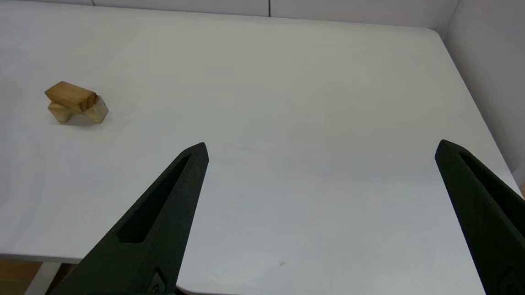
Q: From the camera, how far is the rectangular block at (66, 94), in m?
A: 0.399 meters
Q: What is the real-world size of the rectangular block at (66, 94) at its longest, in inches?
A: 2.5 inches
